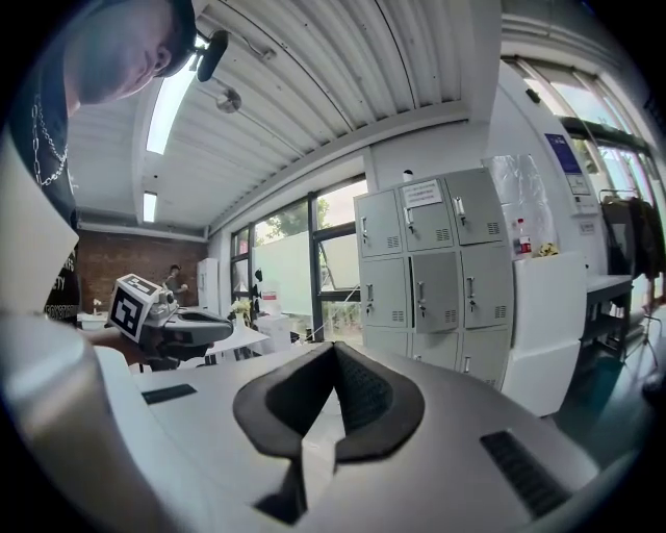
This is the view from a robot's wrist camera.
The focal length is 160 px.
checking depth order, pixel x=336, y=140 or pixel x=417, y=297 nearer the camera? pixel x=417, y=297
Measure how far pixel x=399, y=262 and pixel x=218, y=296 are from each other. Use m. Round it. approx. 4.0 metres
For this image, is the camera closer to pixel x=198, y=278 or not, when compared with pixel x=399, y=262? no
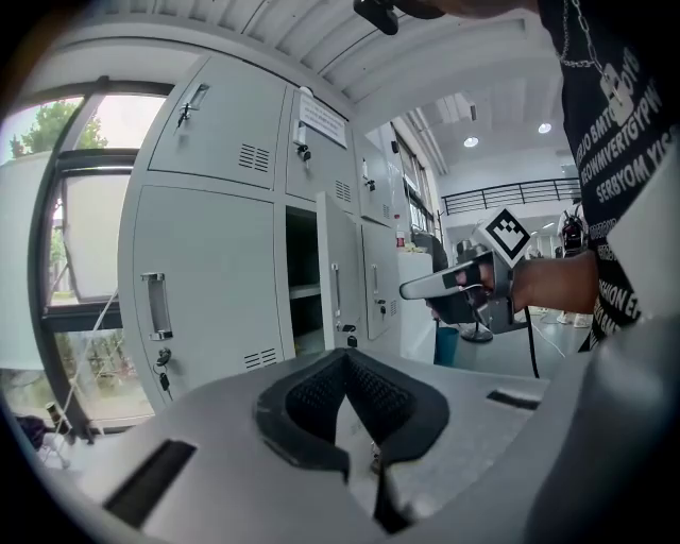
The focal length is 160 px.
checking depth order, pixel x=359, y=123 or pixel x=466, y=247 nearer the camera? pixel x=466, y=247
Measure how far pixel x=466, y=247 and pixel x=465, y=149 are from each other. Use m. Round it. approx. 7.5 metres
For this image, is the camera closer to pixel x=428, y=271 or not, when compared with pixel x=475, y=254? no
